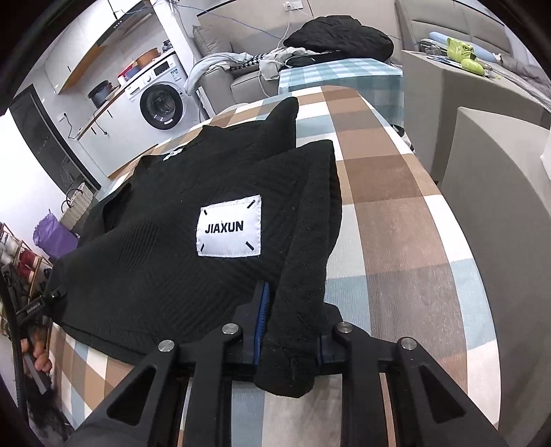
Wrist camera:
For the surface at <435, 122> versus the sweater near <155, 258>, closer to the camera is the sweater near <155, 258>.
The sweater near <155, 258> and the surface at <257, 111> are 35.0 cm apart.
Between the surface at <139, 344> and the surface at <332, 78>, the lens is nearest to the surface at <139, 344>.
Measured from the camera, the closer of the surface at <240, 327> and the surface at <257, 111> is the surface at <240, 327>.
